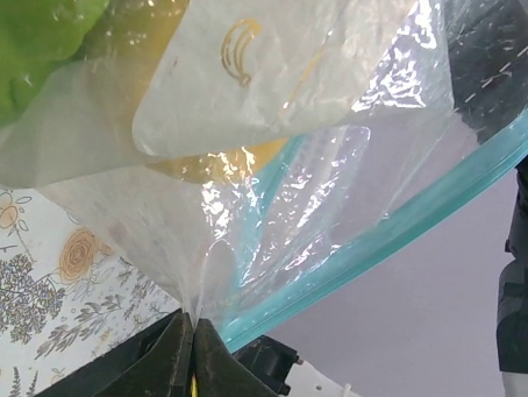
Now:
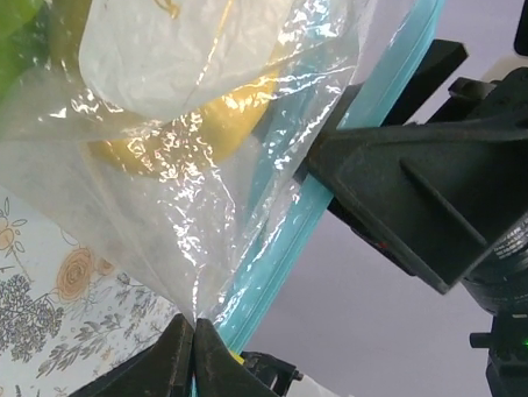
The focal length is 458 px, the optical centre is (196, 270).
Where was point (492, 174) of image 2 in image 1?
moved
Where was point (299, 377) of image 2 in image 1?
[299, 362]
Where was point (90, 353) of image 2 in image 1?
[89, 334]
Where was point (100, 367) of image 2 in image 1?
[98, 348]
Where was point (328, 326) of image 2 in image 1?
[324, 311]
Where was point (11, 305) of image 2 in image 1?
[12, 286]
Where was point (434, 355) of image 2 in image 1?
[428, 345]
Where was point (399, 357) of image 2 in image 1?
[393, 346]
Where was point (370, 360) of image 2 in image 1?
[364, 347]
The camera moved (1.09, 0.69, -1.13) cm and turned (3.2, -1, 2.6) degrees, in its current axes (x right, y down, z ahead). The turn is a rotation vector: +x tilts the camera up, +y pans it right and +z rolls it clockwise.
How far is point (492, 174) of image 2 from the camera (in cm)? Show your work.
In image 1: it moved, so can't triangulate
Depth by eye ≈ 16.8 cm
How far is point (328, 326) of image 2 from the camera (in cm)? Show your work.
In image 1: (324, 311)
Lens distortion: small
Without the rotation = (324, 311) rotated by (-3.2, 1, -2.6) degrees = (336, 331)
Shift in x = 336 - 328 = 8 px, too small to triangulate
Depth by eye ≈ 80.2 cm
